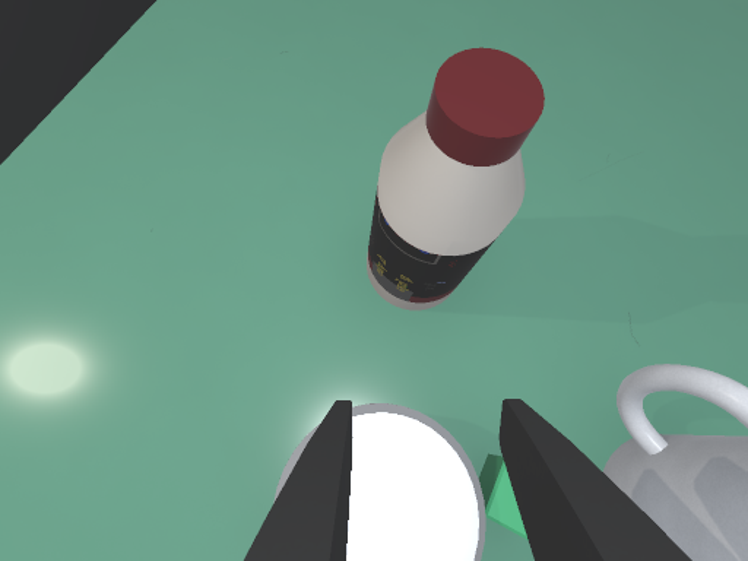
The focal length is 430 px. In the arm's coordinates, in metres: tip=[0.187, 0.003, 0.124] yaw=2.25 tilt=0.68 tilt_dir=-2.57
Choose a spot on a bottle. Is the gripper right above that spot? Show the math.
Bottle: pixel (452, 177)
Spot straight below the gripper: (387, 422)
Error right in the image ≈ 0.013 m
Error up in the image ≈ 0.069 m
Image right, in the arm's axes = (cos(yaw), sin(yaw)) = (cos(2.25), sin(2.25)) = (-0.628, 0.778)
Image up, in the arm's axes = (-sin(yaw), cos(yaw)) = (-0.778, -0.628)
Move = error right × image right + error up × image up = 0.013 × (-0.628, 0.778) + 0.069 × (-0.778, -0.628) = (-0.062, -0.033) m
Goal = tip + move = (0.187, 0.003) + (-0.062, -0.033) = (0.125, -0.030) m
Length of the move = √((-0.062)² + (-0.033)²) = 0.070 m
Lined up (within 0.02 m)? 0.070 ≥ 0.02, so no
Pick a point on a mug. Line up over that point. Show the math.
Mug: pixel (687, 468)
Spot straight below the gripper: (387, 422)
Error right in the image ≈ 0.113 m
Error up in the image ≈ -0.018 m
Image right, in the arm's axes = (cos(yaw), sin(yaw)) = (cos(2.25), sin(2.25)) = (-0.628, 0.778)
Image up, in the arm's axes = (-sin(yaw), cos(yaw)) = (-0.778, -0.628)
Move = error right × image right + error up × image up = 0.113 × (-0.628, 0.778) + (-0.018) × (-0.778, -0.628) = (-0.057, 0.099) m
Goal = tip + move = (0.187, 0.003) + (-0.057, 0.099) = (0.130, 0.102) m
Length of the move = √((-0.057)² + 0.099²) = 0.114 m
Lined up to begin with (within 0.02 m)? 0.114 ≥ 0.02, so no
